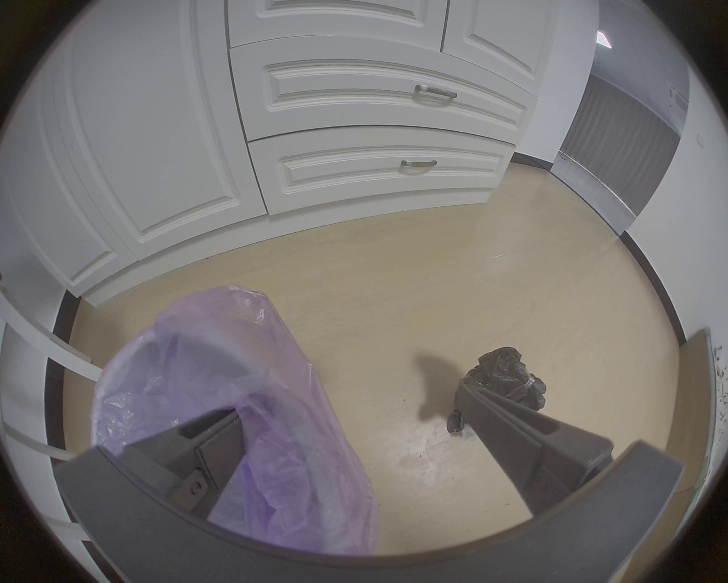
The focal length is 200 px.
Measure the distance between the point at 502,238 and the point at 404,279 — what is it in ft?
1.38

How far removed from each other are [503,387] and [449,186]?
1.929 feet

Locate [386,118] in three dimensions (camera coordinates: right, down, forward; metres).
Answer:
(0.050, -0.372, 0.338)

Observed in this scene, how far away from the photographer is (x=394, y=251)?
19.69 inches

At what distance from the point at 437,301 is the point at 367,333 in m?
0.17

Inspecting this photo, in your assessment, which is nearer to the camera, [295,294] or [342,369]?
[342,369]

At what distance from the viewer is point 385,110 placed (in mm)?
321

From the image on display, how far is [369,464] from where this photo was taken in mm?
249

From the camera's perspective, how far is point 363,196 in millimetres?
496

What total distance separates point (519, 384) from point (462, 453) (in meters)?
0.18

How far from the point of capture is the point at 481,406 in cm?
6.8

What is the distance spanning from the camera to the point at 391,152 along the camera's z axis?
41.3cm

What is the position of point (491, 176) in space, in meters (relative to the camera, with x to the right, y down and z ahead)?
(0.454, -0.412, 0.563)

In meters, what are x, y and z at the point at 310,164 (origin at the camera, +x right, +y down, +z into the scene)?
(-0.117, -0.279, 0.379)

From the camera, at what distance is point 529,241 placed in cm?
58.3

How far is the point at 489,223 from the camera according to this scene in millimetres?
614

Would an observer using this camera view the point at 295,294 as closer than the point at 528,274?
Yes

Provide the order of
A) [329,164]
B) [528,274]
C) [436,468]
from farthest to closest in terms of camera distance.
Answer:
[528,274]
[329,164]
[436,468]

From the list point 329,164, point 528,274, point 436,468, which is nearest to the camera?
point 436,468

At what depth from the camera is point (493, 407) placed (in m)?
0.06

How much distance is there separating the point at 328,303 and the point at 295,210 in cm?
26.1

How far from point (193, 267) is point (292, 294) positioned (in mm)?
340

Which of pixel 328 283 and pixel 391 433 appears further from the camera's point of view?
pixel 328 283
